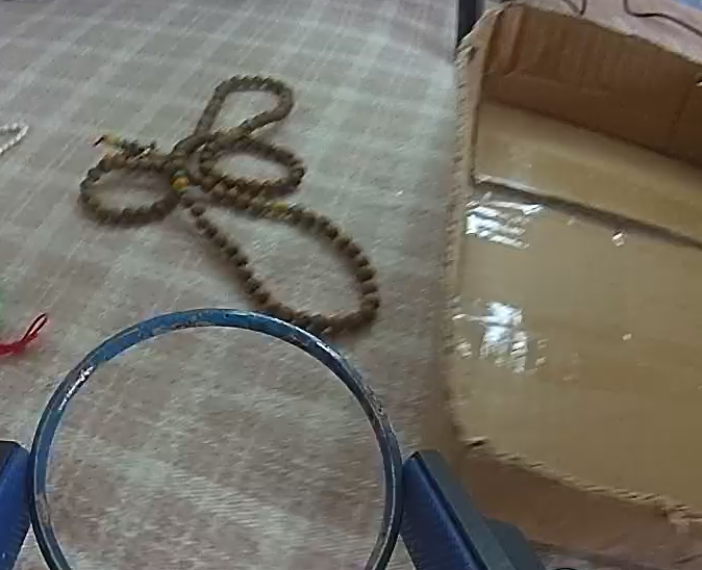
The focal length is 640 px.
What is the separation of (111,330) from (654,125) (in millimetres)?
309

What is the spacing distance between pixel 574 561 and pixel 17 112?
1.137ft

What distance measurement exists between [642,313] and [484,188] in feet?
0.306

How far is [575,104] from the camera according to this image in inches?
13.41

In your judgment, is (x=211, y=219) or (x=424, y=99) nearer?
(x=211, y=219)

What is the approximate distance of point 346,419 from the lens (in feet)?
0.712

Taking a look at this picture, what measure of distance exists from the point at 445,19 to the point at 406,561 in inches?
15.05

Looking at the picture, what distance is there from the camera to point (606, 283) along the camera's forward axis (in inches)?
10.57

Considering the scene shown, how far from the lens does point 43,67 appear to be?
0.350 metres

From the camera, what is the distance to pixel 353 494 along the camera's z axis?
199mm

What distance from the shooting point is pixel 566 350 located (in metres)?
0.241

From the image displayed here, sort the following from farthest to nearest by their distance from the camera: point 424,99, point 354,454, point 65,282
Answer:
point 424,99 → point 65,282 → point 354,454

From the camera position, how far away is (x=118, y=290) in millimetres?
241

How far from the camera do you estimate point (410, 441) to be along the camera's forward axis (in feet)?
0.704

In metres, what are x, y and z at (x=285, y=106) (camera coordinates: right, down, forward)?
(-0.032, -0.095, 0.330)

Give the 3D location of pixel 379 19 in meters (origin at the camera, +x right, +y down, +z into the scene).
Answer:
(0.027, -0.187, 0.430)

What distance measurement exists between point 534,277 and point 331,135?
129 mm

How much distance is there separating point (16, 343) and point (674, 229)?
11.93 inches

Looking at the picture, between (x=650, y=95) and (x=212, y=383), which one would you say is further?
(x=650, y=95)

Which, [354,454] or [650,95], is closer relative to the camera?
[354,454]

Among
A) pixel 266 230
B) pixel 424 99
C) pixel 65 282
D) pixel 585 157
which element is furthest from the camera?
pixel 424 99

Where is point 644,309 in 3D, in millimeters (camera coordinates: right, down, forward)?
(130, 10, 261)

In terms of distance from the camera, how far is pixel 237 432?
0.209 metres
